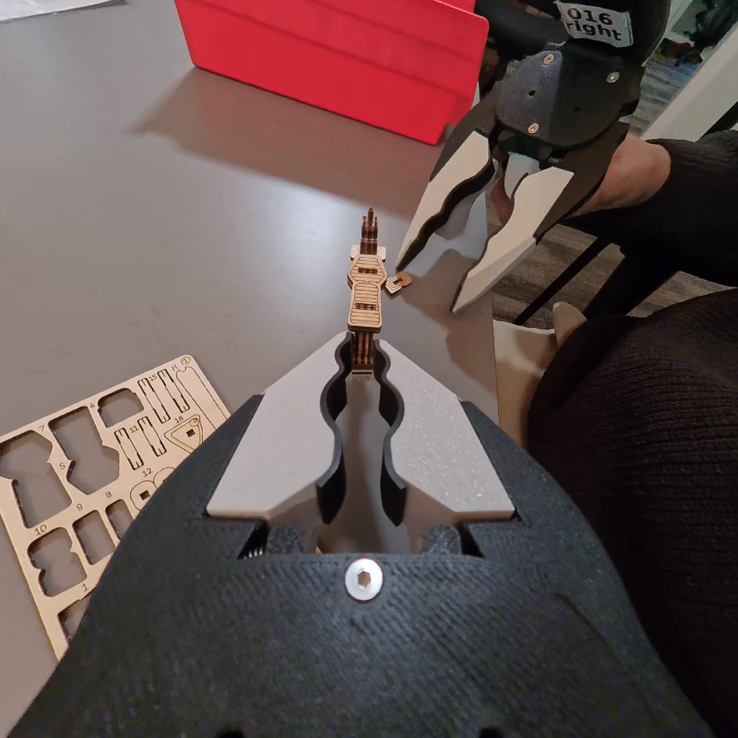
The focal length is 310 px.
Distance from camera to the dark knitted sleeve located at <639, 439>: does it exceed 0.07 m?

yes

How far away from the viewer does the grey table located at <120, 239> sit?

about 0.203 m

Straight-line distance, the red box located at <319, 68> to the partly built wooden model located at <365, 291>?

about 0.304 m

